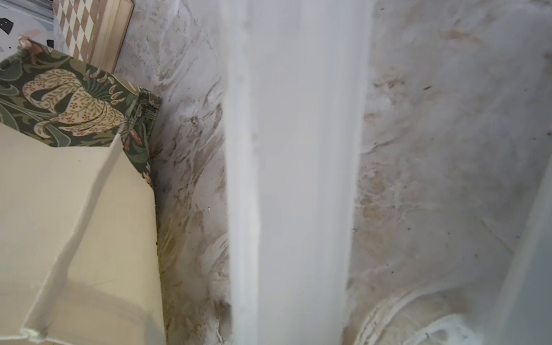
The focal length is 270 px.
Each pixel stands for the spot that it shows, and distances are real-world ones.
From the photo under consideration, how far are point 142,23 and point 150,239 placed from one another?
24.9cm

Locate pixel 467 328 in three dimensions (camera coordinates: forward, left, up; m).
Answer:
(0.117, -0.085, -0.065)

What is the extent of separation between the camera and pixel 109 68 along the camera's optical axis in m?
0.382

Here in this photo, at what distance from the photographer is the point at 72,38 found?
1.350 ft

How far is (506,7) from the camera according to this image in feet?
0.390

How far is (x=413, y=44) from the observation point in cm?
14.2

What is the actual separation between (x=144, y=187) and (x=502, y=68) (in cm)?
25.9

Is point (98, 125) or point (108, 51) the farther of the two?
point (108, 51)

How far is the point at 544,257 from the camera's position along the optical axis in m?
0.104

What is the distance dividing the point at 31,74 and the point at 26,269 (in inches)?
7.20

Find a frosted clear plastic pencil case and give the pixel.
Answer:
(292, 161)

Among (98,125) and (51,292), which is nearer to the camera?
(51,292)

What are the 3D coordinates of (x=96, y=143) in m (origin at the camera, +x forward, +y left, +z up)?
(0.230, 0.148, 0.021)

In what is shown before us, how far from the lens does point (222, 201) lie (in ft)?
0.752

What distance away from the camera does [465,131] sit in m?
0.124

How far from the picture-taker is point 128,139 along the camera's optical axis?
250 millimetres

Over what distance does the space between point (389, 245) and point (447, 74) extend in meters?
0.082

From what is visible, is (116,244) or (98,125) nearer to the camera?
(116,244)
